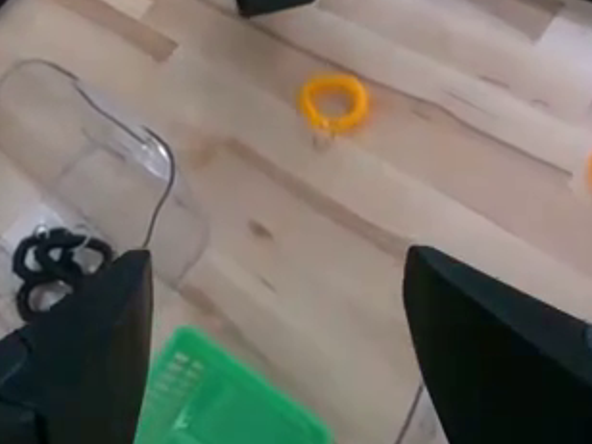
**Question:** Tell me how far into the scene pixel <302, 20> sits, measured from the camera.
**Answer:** about 20 inches

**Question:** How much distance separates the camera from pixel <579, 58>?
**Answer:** about 18 inches

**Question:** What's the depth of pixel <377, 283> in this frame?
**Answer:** about 17 inches

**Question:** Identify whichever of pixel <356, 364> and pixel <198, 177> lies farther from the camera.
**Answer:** pixel <198, 177>

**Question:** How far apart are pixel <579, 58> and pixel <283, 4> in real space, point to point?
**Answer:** about 8 inches

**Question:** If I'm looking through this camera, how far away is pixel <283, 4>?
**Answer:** about 17 inches

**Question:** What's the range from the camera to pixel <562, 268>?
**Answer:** about 16 inches

